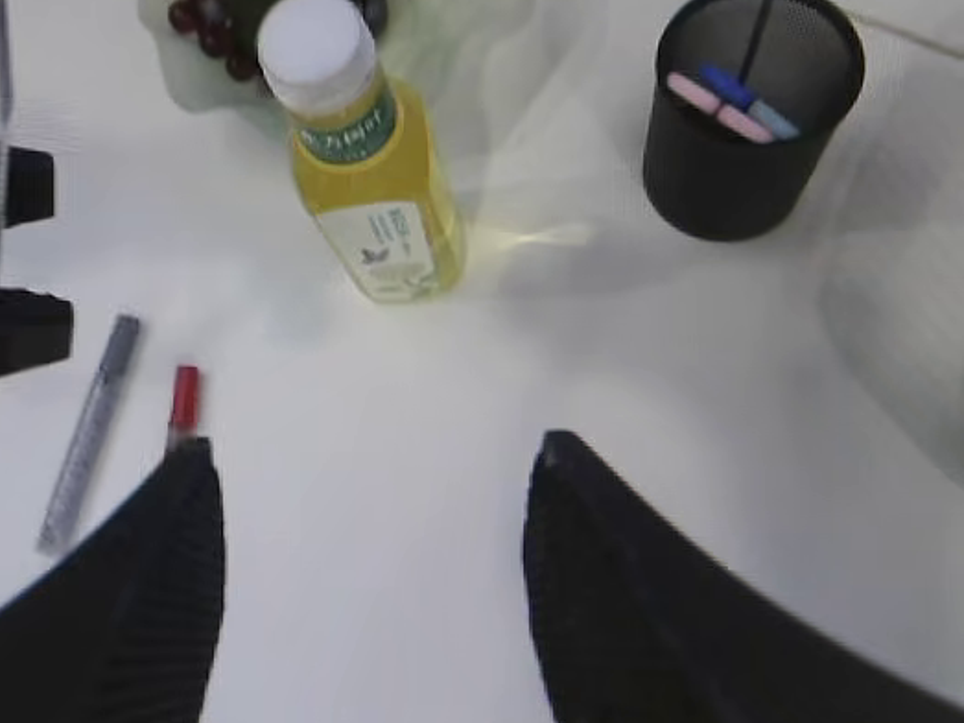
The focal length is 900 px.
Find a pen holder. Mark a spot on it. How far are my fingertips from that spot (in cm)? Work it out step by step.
Where the fingertips would meet: at (369, 458), depth ≈ 12.1 cm
Pen holder: at (786, 45), depth ≈ 42.2 cm
Forward = object depth - fingertip depth = 42.2 - 12.1 = 30.1 cm
Right of the fingertips ≈ 19.0 cm
Down from the fingertips ≈ -12.9 cm
Distance = √(forward² + right² + down²) = √(30.1² + 19.0² + (-12.9)²) = 37.9 cm
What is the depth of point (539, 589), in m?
0.111
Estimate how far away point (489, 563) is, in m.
0.437
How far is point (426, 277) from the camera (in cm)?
45.7
